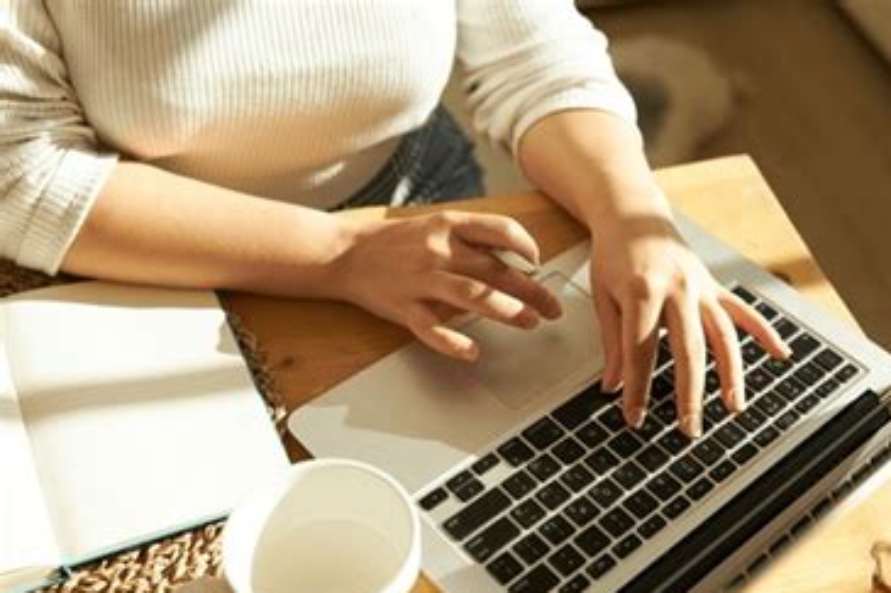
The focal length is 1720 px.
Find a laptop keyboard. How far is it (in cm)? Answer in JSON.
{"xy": [626, 469], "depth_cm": 82.5}
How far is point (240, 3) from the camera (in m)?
0.89
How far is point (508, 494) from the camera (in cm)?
81.1
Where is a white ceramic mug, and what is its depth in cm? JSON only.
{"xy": [313, 564], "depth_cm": 74.9}
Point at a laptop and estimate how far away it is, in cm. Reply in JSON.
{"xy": [618, 489], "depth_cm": 81.7}
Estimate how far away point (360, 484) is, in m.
0.74
